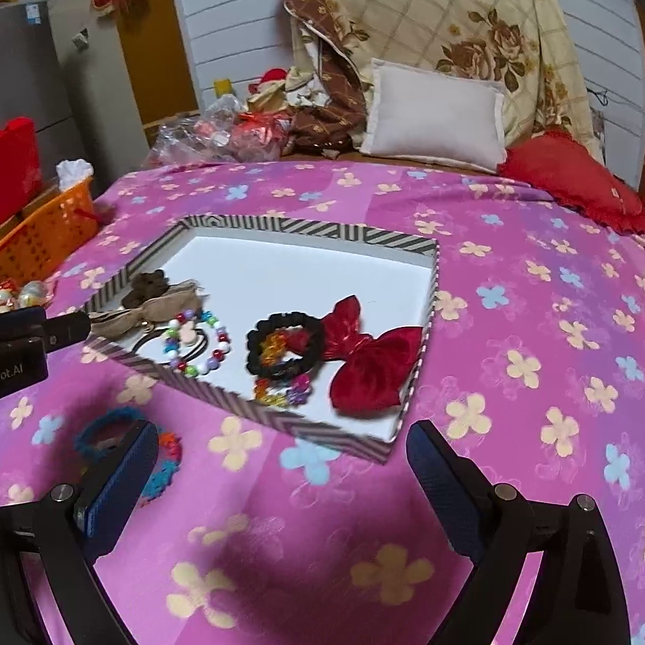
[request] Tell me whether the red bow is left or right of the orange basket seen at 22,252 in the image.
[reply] right
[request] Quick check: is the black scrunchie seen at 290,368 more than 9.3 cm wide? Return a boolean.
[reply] False
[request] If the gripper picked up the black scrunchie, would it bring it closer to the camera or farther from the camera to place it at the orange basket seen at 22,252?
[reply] farther
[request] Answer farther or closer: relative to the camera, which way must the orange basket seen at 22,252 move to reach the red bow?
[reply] closer
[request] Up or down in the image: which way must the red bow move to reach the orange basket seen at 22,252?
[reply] up
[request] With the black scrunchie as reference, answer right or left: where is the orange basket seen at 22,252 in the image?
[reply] left
